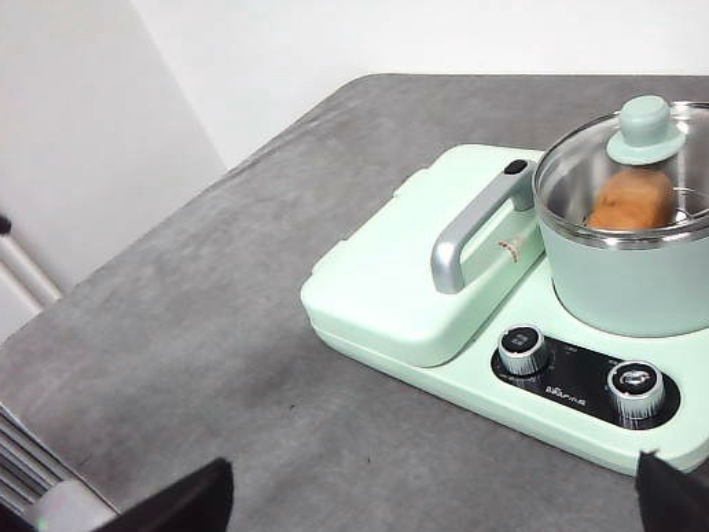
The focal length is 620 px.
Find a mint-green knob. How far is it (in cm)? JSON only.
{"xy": [647, 138], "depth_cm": 39.2}
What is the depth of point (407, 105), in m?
0.971
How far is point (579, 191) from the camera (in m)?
0.457
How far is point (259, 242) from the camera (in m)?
0.803
